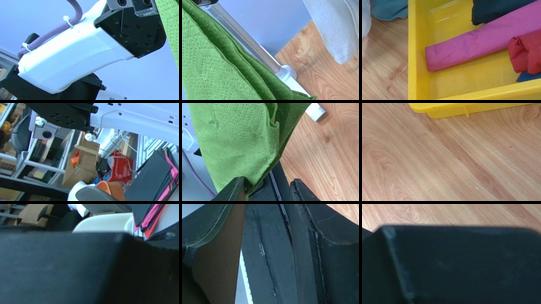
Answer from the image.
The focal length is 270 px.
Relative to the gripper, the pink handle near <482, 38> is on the right.
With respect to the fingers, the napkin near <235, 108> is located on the left.
